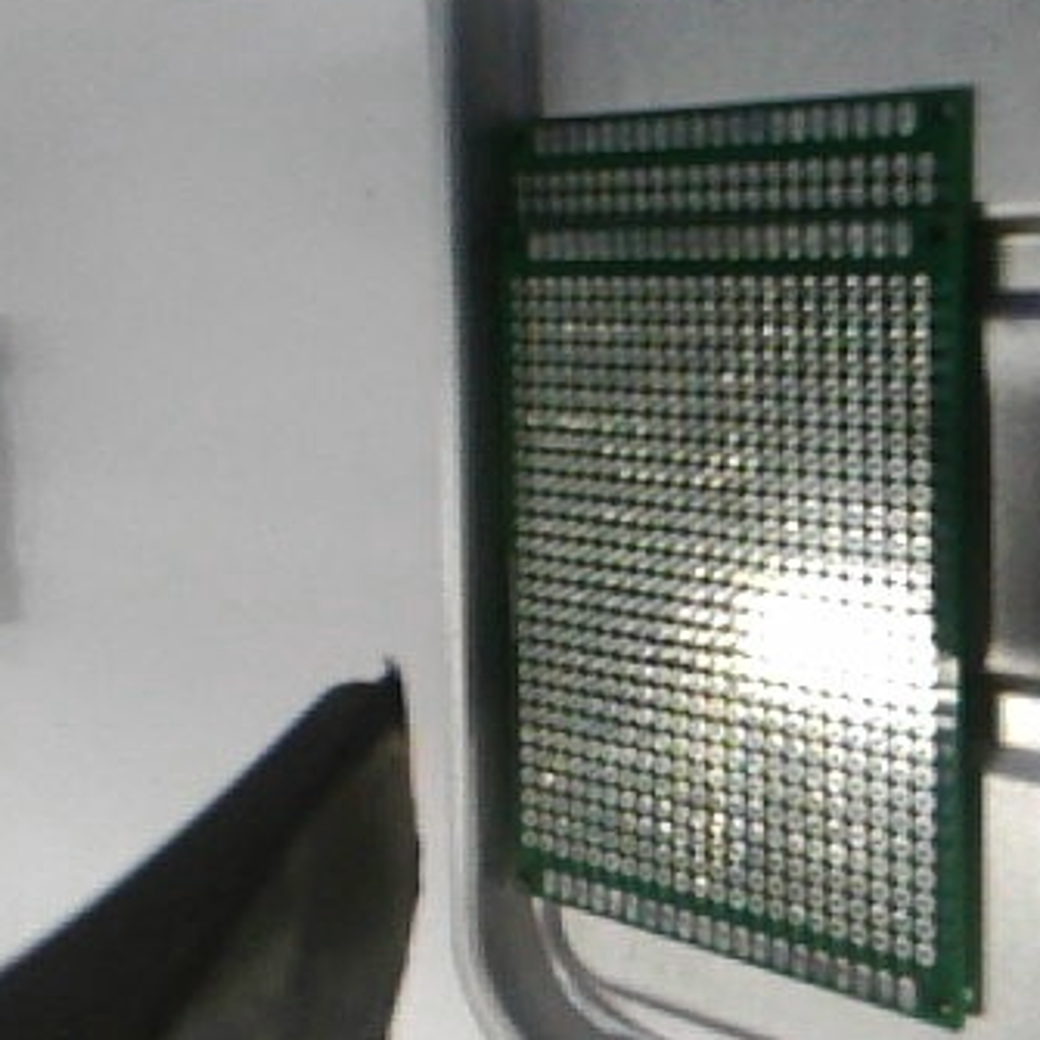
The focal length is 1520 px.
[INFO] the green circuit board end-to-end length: 9 cm
